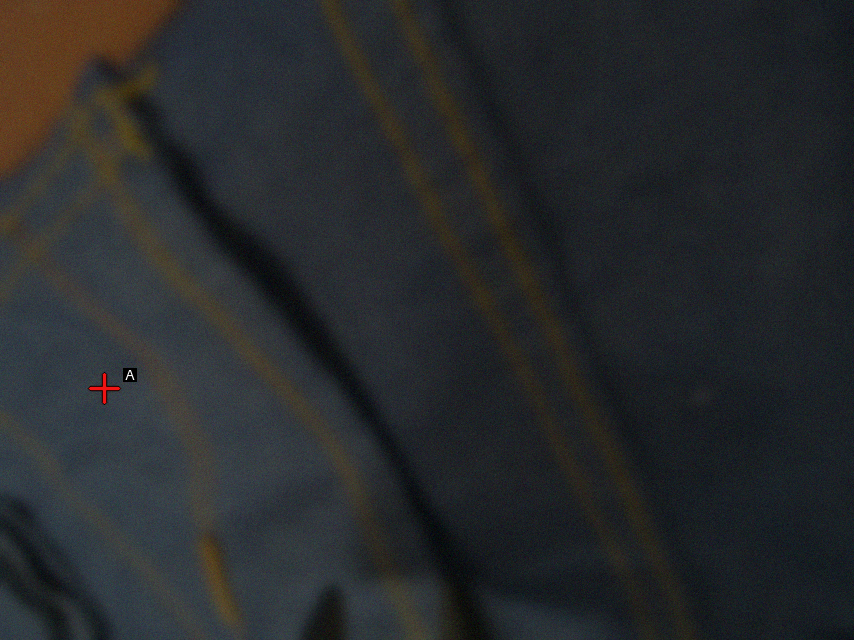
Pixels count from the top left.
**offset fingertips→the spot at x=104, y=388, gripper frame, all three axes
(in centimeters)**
You'd move 8.1 cm left, 2.6 cm up and 4.6 cm forward.

